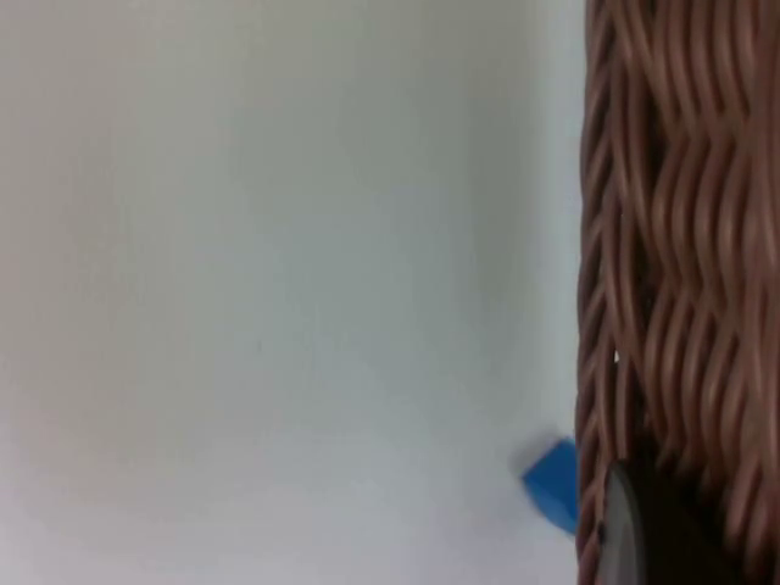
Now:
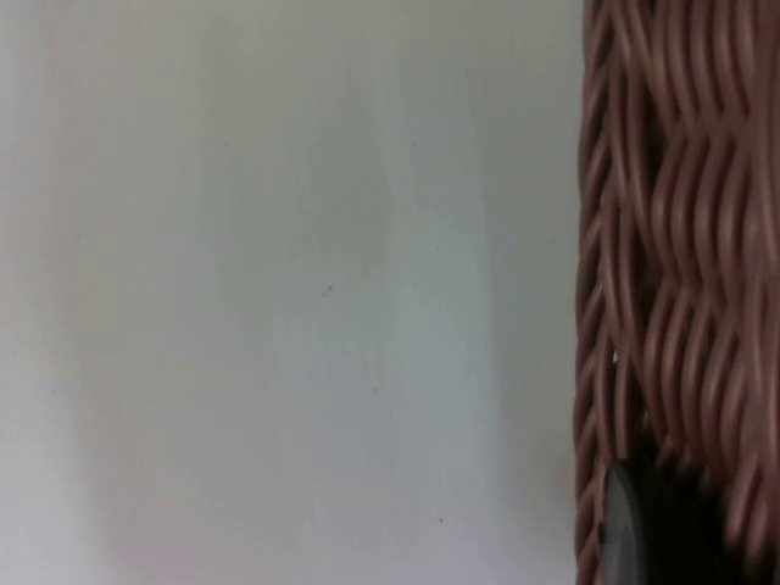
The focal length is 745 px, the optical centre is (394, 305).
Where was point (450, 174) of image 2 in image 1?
[368, 237]
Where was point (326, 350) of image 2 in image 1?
[259, 392]
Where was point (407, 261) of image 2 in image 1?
[331, 312]
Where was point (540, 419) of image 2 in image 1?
[452, 441]
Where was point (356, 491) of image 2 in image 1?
[288, 510]
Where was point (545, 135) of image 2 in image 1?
[454, 199]
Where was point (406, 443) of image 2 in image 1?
[332, 467]
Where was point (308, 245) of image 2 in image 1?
[243, 304]
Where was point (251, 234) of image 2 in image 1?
[191, 298]
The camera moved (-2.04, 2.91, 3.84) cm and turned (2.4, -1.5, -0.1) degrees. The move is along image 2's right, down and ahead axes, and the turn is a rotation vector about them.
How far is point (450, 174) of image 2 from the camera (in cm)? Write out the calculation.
Same point in image 1: (368, 237)
Lens distortion: small
With the camera's turn undone = (368, 237) rotated by (-2.4, 1.5, 0.1) degrees = (388, 268)
Shift in y = 268 - 174 = 94 px
Pixels from centre = 268 - 305 = -37 px
Depth = (focal length * move down - pixels from centre * move ahead) / shift = (745 * 2.91 - (-37) * 3.84) / 94 = (2167.95 - (-142.08)) / 94 = 2310.03 / 94 = 24.6 cm
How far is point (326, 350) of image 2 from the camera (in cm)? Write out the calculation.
Same point in image 1: (259, 392)
Lens distortion: small
With the camera's turn undone = (259, 392) rotated by (-2.4, 1.5, 0.1) degrees = (278, 423)
Shift in y = 423 - 350 = 73 px
Pixels from centre = 423 - 305 = 118 px
Depth = (focal length * move down - pixels from centre * move ahead) / shift = (745 * 2.91 - 118 * 3.84) / 73 = (2167.95 - 453.12) / 73 = 1714.83 / 73 = 23.5 cm
